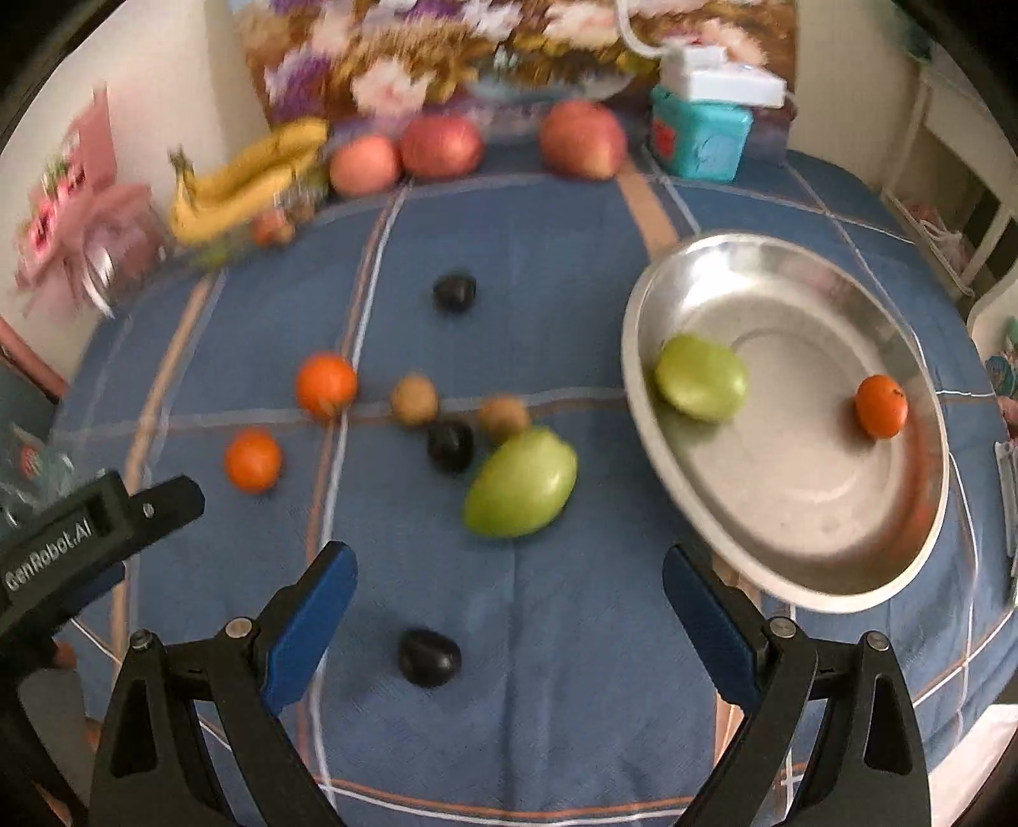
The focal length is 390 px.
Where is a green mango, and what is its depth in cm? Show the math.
Location: (525, 483)
Edge pixels: (489, 537), (556, 436)
Apparent size = √((556 - 489)² + (537 - 436)²) = 121 px
Actual size ≈ 5.0 cm
Distance = focal length × actual size / apparent size = 390 × 5.0 / 121 = 16.1 cm
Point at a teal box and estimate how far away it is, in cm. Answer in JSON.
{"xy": [698, 142], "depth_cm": 23.4}
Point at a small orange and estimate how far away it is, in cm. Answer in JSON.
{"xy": [326, 380], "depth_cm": 18.9}
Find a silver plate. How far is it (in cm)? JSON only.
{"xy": [828, 515], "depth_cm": 15.3}
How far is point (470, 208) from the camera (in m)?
0.27
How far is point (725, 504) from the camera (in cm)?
16.3
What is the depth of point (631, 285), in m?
0.22
